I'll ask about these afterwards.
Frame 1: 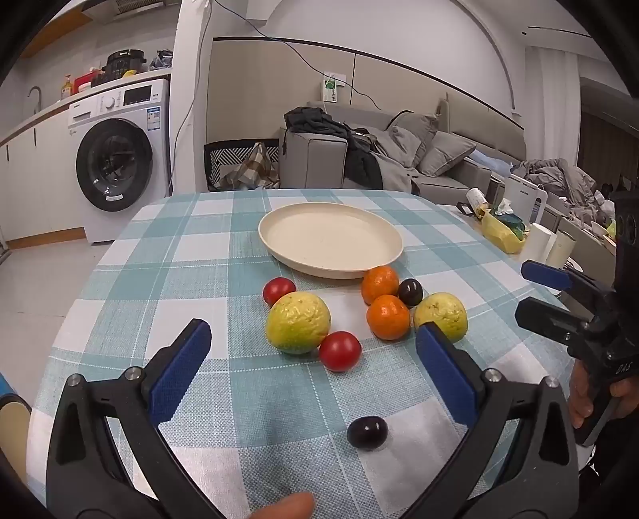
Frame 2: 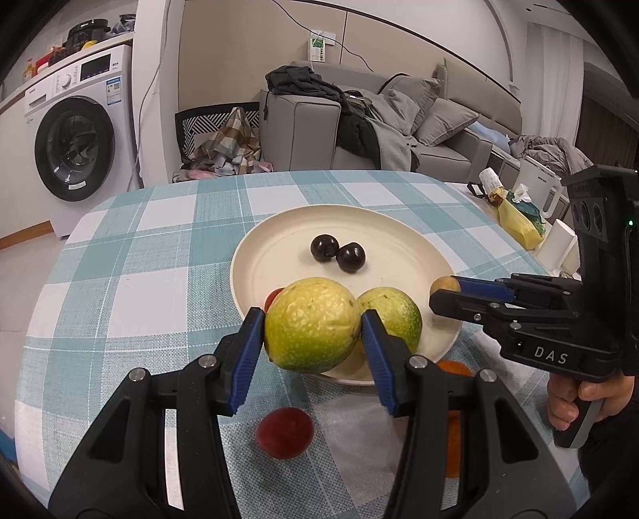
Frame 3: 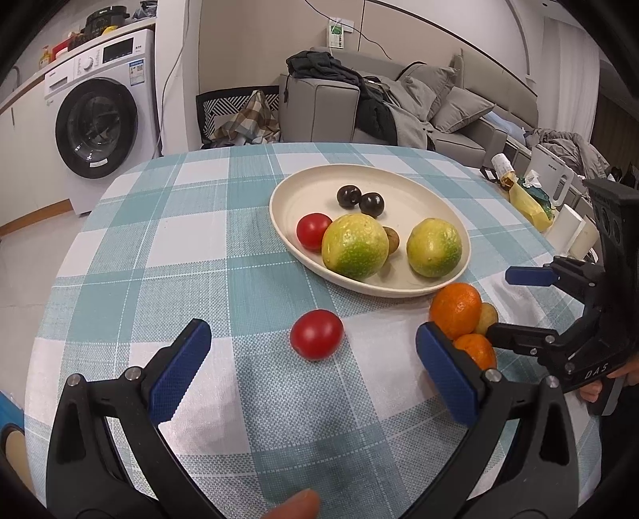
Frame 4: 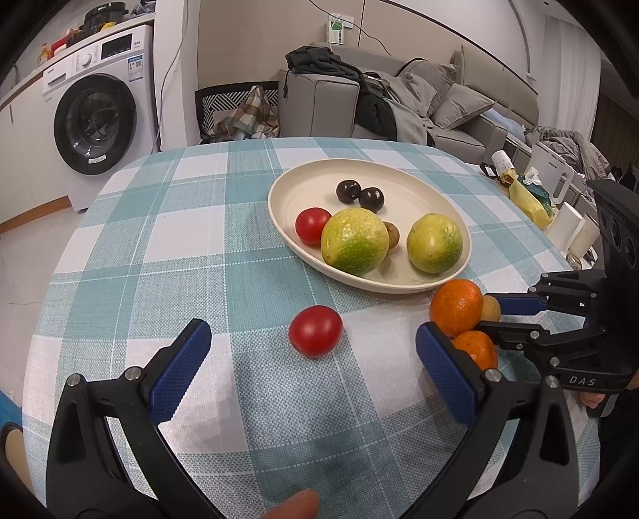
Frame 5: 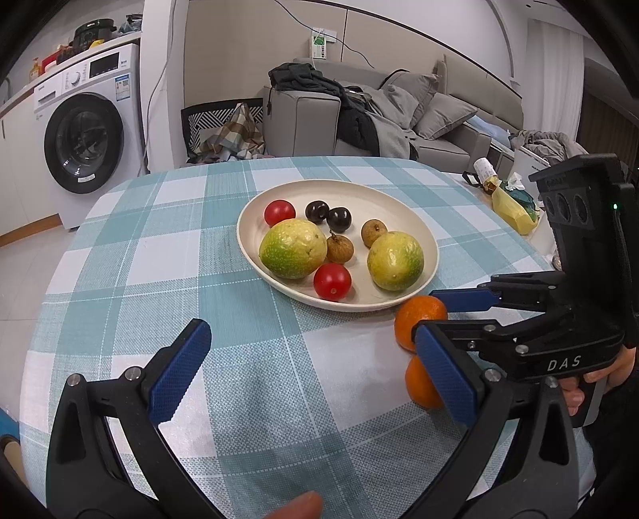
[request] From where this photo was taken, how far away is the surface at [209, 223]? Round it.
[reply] approx. 26 cm
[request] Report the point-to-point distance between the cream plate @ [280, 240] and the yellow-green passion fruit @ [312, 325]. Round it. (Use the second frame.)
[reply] approx. 15 cm
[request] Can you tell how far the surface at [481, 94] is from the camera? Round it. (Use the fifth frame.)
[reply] approx. 159 cm
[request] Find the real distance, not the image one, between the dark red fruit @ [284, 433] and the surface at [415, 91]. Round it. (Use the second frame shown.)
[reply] approx. 151 cm
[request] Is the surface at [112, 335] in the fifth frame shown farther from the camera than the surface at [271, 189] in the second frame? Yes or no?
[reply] no
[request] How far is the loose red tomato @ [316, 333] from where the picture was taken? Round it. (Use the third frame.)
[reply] approx. 13 cm
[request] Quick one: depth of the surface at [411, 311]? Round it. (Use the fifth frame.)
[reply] approx. 15 cm
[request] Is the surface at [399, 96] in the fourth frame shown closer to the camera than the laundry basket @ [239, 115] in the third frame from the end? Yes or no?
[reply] yes
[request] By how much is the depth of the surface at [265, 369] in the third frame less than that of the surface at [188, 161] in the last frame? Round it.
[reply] 116 cm
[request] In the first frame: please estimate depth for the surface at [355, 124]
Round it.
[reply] approx. 155 cm
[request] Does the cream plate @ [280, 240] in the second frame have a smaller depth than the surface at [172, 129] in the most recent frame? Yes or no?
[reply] yes
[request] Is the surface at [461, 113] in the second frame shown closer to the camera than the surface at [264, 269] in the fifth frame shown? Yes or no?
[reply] no
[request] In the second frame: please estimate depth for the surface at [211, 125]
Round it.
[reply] approx. 125 cm
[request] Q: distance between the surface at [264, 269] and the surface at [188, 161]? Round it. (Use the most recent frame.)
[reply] approx. 142 cm
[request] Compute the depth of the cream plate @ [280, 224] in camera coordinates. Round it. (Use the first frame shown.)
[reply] approx. 36 cm
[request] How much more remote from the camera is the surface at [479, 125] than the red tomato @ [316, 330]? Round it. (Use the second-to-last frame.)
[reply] approx. 103 cm
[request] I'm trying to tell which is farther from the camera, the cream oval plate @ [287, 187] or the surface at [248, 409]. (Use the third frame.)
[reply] the cream oval plate @ [287, 187]
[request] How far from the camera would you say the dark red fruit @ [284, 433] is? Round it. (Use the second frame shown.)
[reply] approx. 10 cm
